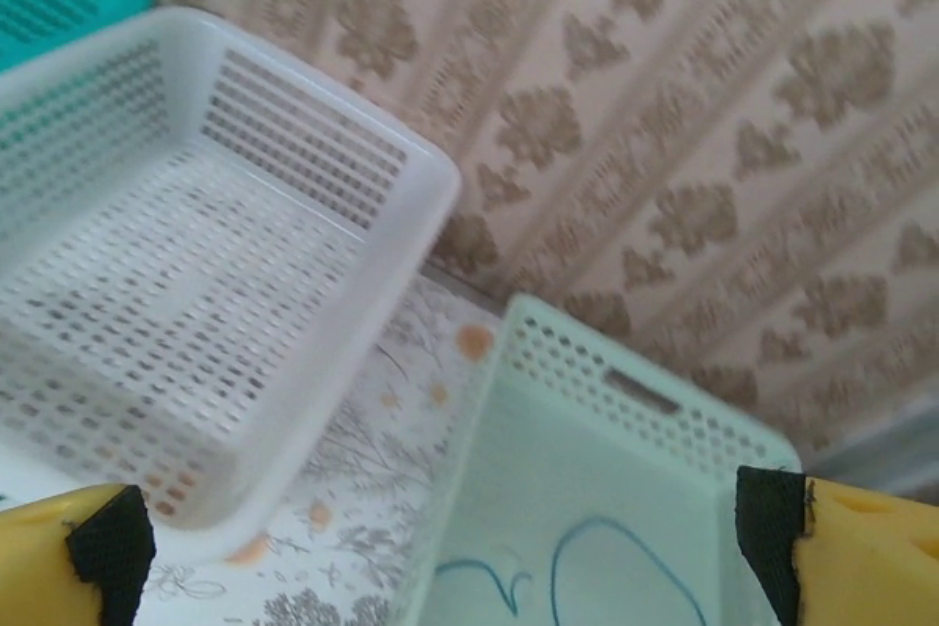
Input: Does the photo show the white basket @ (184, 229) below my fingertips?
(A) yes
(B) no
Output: B
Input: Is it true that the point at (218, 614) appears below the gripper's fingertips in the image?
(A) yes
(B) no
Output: A
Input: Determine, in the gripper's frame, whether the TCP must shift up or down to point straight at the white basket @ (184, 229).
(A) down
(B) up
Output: A
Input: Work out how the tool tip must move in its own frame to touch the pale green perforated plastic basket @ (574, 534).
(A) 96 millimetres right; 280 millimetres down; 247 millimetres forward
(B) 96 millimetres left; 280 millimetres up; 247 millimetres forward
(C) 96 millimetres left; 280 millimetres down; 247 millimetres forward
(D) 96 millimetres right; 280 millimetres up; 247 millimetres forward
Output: A
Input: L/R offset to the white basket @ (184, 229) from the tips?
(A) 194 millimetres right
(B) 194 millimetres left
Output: B
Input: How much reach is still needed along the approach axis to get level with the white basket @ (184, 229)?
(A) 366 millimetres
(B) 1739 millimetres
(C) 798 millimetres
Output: A
